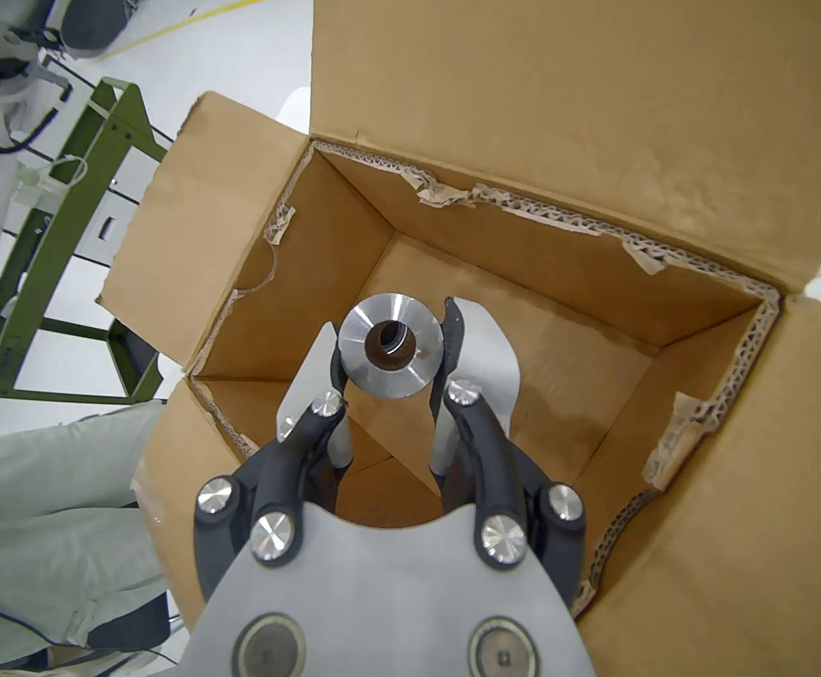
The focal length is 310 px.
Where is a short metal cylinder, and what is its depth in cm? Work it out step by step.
Pixel: (417, 359)
Opposite edges: (338, 346), (443, 346)
Apparent size = 443 − 338 = 105 px
Real size ≈ 3.6 cm
Depth = focal length × real size / apparent size = 310 × 3.6 / 105 = 10.6 cm
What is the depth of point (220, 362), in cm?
27.1
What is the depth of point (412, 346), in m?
0.102
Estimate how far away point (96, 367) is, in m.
1.989
